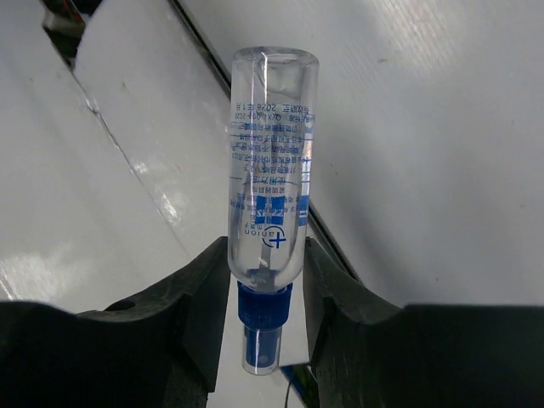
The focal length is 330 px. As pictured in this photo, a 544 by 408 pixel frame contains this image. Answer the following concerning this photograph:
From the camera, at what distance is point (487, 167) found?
23.8 cm

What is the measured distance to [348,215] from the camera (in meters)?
0.288

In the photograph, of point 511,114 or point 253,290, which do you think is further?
point 511,114

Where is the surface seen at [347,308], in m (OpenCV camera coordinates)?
(0.015, 0.023, 0.072)

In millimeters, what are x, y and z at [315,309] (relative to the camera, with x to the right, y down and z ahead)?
(10, 30, 91)

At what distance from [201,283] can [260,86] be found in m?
0.066

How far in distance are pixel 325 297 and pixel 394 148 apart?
0.674 ft

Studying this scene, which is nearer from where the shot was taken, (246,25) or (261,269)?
(261,269)

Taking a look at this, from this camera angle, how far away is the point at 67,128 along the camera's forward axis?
1.297 feet

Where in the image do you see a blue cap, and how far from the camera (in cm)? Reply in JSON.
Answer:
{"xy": [264, 308], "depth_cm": 13.1}

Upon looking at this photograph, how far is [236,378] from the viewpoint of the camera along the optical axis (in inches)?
15.47

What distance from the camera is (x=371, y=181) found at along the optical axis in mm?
273

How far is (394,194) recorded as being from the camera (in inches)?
10.57

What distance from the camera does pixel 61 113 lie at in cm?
39.2

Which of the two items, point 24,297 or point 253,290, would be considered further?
point 24,297

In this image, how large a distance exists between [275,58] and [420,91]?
17.2 centimetres

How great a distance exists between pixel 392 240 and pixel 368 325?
0.251m

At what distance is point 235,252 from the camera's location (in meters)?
0.129
